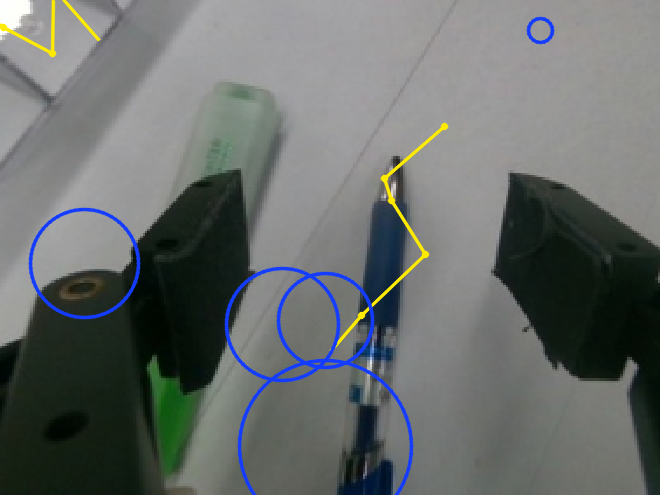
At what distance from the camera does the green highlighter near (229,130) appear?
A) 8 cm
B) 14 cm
B
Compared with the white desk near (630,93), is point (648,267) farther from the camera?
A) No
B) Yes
A
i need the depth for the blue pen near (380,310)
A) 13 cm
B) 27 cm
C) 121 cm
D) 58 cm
A
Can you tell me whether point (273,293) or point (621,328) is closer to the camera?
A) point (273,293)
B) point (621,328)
B
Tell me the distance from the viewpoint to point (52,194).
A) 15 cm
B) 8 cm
A
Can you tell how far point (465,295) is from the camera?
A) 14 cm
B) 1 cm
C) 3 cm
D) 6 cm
A
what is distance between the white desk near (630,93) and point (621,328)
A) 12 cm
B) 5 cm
A
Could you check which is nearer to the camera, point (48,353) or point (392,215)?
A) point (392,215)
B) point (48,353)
B
